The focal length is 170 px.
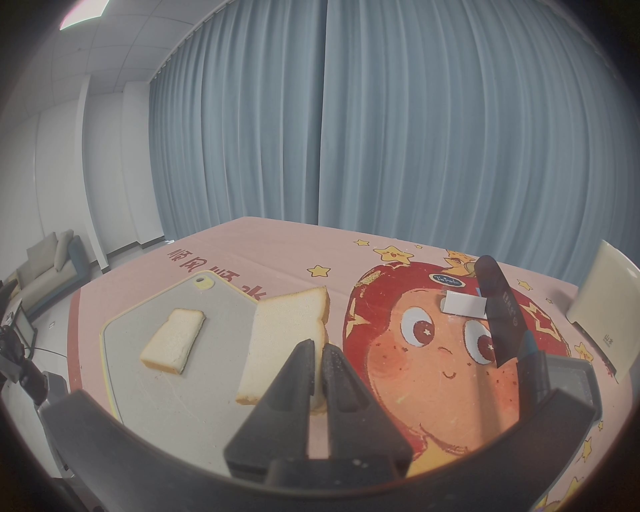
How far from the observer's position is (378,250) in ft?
1.167

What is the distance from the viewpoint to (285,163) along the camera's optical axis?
975 mm

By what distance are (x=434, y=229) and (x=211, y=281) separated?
3.108ft

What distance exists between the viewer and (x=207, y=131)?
1.149 m

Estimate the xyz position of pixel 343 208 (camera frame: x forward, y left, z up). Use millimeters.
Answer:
(964, -131, 272)

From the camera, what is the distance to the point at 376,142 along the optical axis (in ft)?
2.500

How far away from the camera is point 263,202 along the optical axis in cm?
119.4

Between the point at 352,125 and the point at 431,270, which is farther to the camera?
the point at 352,125

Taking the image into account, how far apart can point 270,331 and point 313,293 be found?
3.8 centimetres

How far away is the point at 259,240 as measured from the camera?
39.6 centimetres

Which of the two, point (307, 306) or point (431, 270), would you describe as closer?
point (307, 306)

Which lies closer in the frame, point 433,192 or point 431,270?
point 431,270

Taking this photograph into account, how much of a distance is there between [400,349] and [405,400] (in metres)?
0.051

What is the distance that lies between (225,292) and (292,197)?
95.3 cm

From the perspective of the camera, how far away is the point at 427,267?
11.54 inches

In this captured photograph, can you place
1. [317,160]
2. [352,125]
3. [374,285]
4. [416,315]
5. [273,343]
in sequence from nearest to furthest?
1. [273,343]
2. [416,315]
3. [374,285]
4. [352,125]
5. [317,160]

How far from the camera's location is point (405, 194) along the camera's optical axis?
786 millimetres

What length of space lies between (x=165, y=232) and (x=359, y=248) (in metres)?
3.435

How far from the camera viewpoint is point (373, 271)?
28.1 centimetres

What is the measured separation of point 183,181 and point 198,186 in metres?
0.366

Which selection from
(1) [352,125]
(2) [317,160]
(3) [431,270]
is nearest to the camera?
(3) [431,270]

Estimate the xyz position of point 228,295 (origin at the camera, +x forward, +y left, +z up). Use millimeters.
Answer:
(210, 121, -51)

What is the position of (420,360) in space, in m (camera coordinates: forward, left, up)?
(0.134, -0.094, -0.098)
